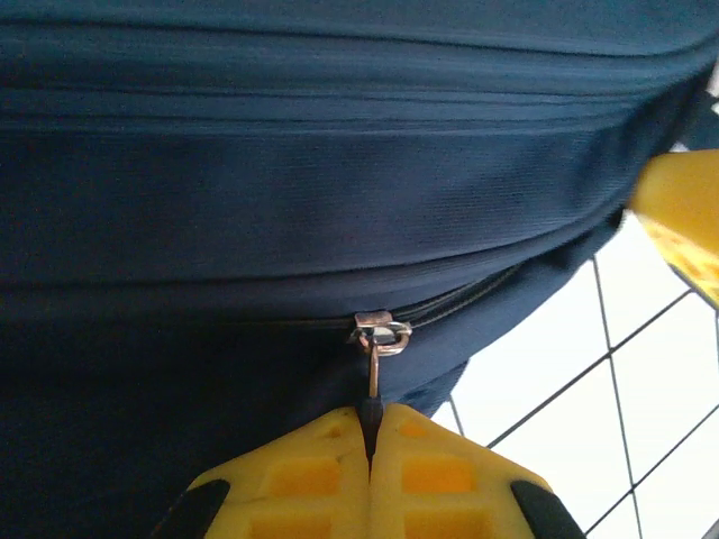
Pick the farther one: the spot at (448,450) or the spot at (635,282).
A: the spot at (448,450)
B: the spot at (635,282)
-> B: the spot at (635,282)
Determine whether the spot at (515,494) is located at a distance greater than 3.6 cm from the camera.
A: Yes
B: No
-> A: Yes
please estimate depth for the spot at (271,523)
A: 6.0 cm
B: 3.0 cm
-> A: 6.0 cm
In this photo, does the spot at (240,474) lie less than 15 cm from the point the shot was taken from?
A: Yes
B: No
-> A: Yes
